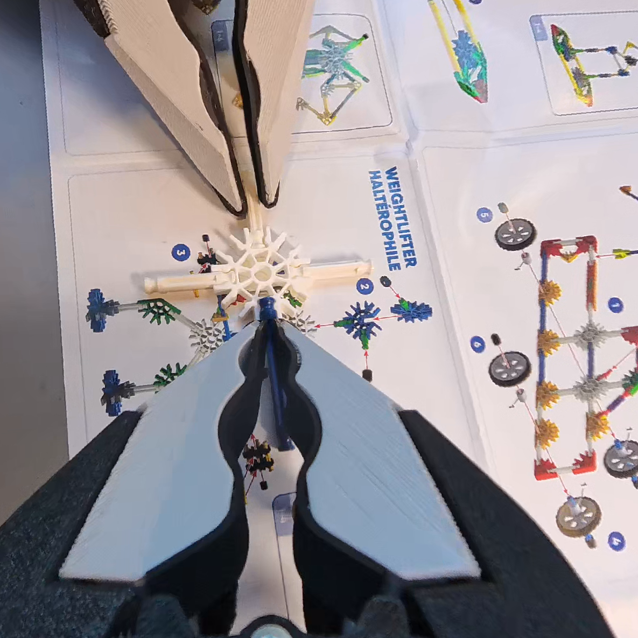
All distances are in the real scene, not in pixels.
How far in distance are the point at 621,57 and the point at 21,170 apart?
10.59 inches

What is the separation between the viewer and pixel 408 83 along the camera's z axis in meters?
0.208

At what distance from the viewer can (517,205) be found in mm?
200

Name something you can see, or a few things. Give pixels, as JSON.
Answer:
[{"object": "blue rod", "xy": [271, 356]}]

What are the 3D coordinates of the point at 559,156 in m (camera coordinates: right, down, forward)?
(0.102, -0.068, 0.212)

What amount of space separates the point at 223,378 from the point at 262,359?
0.066 ft

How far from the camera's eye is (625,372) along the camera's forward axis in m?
0.186

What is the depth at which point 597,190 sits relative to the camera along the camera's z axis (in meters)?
0.210

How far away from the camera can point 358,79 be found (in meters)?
0.203

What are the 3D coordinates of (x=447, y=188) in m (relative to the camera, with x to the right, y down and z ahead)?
(0.051, -0.052, 0.196)

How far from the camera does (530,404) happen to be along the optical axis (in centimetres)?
17.4

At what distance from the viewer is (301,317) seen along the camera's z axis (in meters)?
0.166

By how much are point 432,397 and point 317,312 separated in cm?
5.4

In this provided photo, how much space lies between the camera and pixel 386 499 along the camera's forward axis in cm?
7.3
